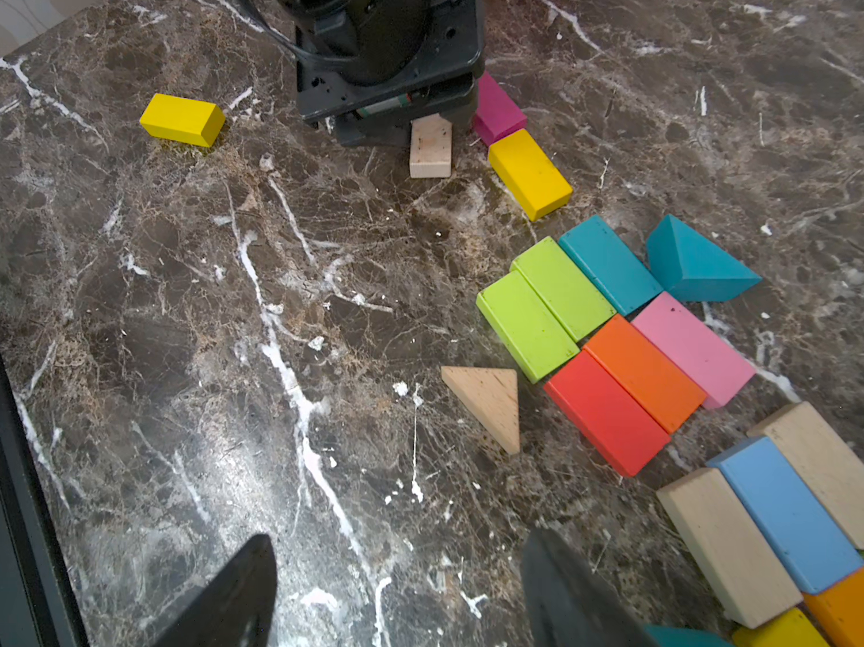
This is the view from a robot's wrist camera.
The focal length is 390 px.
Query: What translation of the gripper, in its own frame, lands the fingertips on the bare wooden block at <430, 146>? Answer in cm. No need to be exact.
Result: Right by 2 centimeters, up by 7 centimeters, forward by 24 centimeters.
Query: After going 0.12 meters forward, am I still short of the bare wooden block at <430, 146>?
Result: Yes.
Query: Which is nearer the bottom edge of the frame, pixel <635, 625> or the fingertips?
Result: Pixel <635, 625>.
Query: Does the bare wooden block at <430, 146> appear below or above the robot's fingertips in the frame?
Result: Above.
